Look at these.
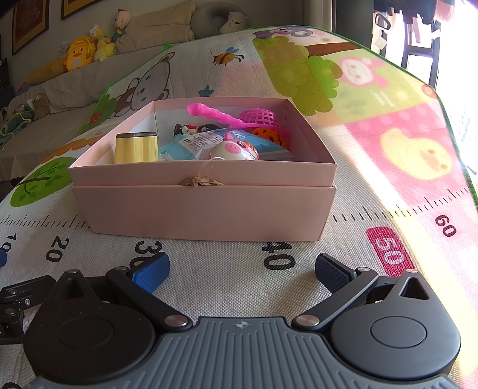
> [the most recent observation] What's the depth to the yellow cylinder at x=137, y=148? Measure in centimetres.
17.0cm.
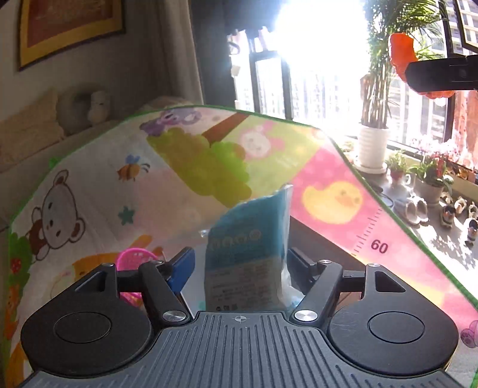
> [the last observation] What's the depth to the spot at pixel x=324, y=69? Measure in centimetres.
208.9cm.
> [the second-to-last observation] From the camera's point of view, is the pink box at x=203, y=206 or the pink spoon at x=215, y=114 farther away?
The pink spoon.
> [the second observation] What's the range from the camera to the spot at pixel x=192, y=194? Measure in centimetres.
48.2cm.
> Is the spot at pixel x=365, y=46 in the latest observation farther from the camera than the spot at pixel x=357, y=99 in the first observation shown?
Yes.
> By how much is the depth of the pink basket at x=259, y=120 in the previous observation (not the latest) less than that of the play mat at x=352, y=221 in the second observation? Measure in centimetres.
13.2cm.
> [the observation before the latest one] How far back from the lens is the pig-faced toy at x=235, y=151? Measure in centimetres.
16.3cm.
